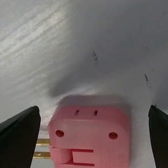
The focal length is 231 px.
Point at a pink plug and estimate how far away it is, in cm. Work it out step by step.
Position in the image: (91, 147)
Edges: (50, 147), (129, 148)
Size in the image = √((129 − 50)² + (148 − 147)²) = 79 px
Actual size ≈ 5.6 cm
Depth = focal length × actual size ÷ size in the image = 231 × 5.6 ÷ 79 = 16.4 cm
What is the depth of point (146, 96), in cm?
15.3
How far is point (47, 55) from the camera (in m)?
0.149
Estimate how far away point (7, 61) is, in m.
0.154
